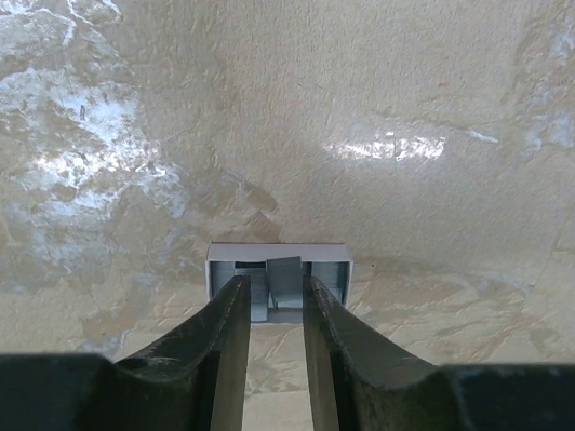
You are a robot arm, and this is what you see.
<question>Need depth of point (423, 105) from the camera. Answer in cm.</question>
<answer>14.7 cm</answer>
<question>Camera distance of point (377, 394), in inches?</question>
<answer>1.8 in</answer>
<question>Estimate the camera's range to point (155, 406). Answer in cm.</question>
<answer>4.7 cm</answer>
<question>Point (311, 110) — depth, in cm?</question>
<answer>14.5 cm</answer>
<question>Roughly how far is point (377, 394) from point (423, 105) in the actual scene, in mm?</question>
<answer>122 mm</answer>
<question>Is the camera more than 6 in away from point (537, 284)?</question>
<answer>yes</answer>
